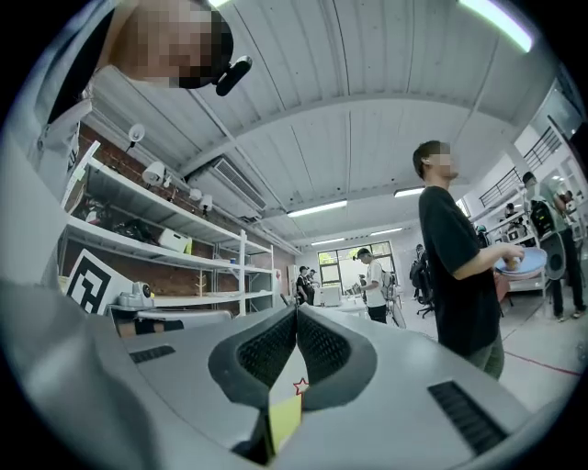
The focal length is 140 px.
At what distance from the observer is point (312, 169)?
2.290 metres

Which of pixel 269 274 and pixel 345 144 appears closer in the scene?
pixel 345 144

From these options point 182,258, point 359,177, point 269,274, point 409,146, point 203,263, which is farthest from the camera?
point 269,274

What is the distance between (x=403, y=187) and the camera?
2657mm

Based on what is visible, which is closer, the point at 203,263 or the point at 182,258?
the point at 182,258

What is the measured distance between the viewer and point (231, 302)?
7.797ft

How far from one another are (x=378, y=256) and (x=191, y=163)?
704.1 cm

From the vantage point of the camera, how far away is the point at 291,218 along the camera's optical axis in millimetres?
3933

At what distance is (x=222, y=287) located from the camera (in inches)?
90.29

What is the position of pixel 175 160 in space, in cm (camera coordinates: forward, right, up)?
(163.8, -193.6, 119.9)

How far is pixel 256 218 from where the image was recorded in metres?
3.162

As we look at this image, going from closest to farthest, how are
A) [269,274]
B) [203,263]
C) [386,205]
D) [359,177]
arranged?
[203,263]
[359,177]
[269,274]
[386,205]

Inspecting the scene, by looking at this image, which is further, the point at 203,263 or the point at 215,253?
the point at 215,253

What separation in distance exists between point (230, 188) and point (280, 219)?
1919 mm

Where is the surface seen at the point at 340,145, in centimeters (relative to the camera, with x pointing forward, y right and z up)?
(183.3, 65.0, 135.2)

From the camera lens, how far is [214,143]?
1.540 m

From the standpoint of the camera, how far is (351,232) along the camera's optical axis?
4834mm

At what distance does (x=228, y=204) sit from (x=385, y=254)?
6.441m

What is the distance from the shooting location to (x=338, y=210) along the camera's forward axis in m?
3.707

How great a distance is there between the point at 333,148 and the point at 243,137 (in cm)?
131.1

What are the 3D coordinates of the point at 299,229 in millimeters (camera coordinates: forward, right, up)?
(4751, 96, 176)

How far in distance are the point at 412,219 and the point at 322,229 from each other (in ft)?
10.777

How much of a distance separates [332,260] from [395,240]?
3069 millimetres
